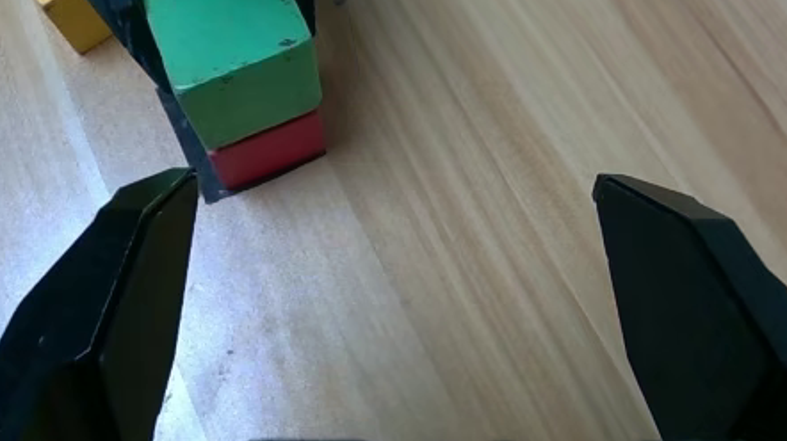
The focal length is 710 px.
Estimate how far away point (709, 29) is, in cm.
28.9
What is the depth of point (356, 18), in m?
0.29
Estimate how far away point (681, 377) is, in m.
0.10
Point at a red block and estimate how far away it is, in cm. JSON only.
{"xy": [267, 148], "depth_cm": 24.2}
